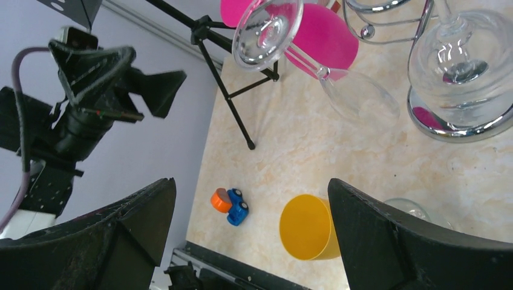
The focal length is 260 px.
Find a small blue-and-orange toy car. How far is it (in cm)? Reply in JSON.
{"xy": [227, 200], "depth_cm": 66.7}
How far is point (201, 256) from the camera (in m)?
0.783
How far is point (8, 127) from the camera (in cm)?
31.7
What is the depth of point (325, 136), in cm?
55.7
